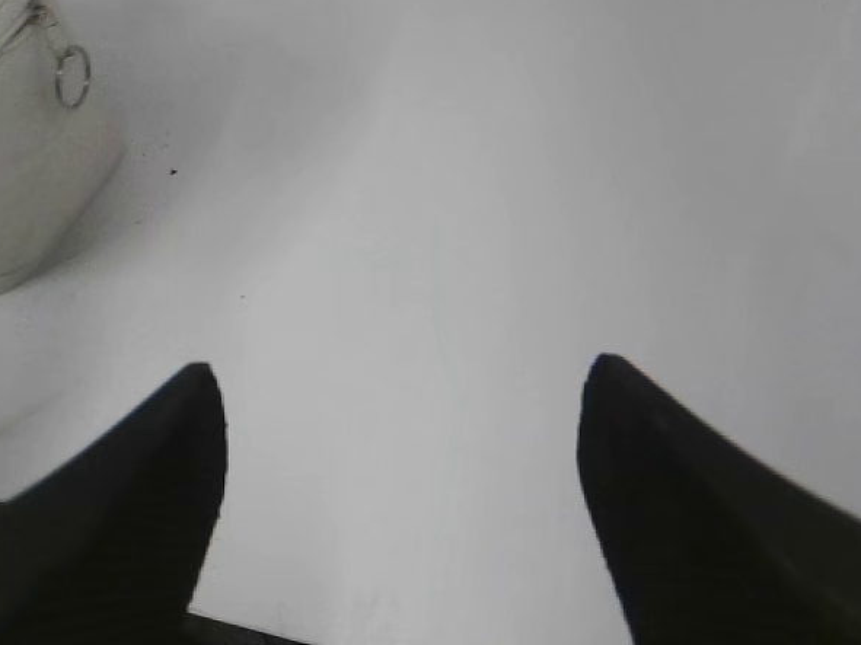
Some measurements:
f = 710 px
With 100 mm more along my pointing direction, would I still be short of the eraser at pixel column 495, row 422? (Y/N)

I don't see the eraser anywhere in the frame.

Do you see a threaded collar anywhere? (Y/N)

N

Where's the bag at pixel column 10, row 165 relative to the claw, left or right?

Pretty sure it's left.

